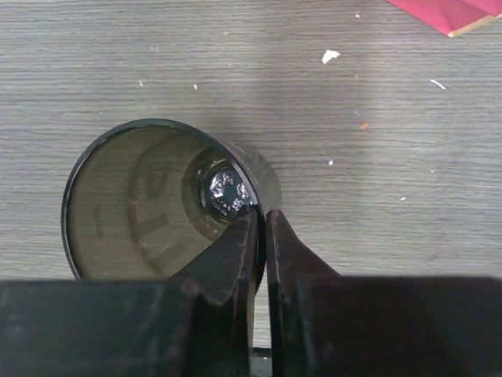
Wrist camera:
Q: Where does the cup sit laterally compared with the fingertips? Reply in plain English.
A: The horizontal offset in the image from the tool tip to the cup is 5.2 cm left.
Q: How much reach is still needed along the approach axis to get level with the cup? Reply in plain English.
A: The approach depth from the fingertips to the cup is about 3.8 cm.
